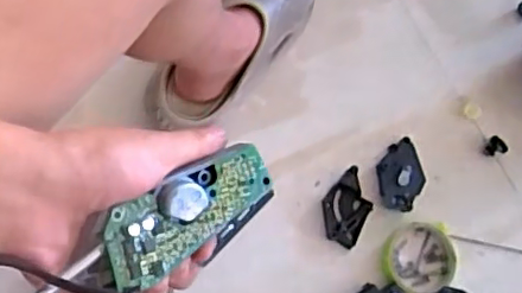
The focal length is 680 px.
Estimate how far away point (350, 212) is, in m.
0.824
